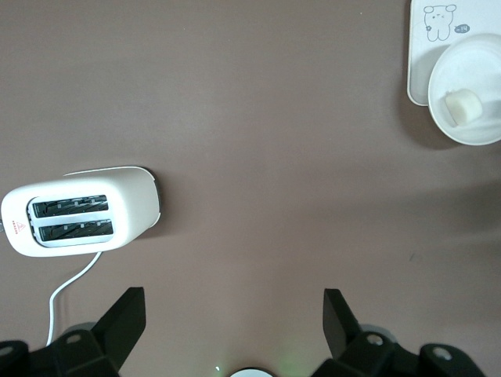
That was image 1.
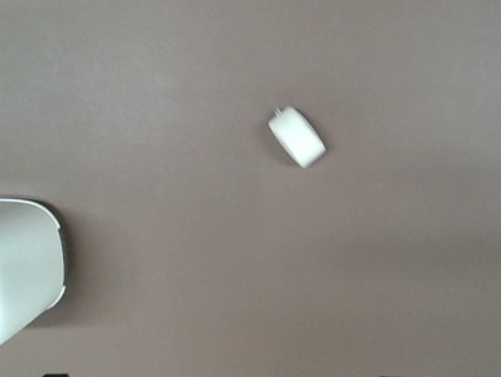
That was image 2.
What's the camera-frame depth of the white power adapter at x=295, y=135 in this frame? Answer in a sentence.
The camera is separated from the white power adapter at x=295, y=135 by 22.1in.

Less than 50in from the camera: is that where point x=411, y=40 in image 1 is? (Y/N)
Y.

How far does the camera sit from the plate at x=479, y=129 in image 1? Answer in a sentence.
The plate at x=479, y=129 in image 1 appears at a camera distance of 23.8in.

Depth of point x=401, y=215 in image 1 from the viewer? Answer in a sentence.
As far as I can tell, point x=401, y=215 in image 1 is 25.5in from the camera.

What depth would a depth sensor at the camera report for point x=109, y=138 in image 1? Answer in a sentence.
The depth of point x=109, y=138 in image 1 is 25.0in.

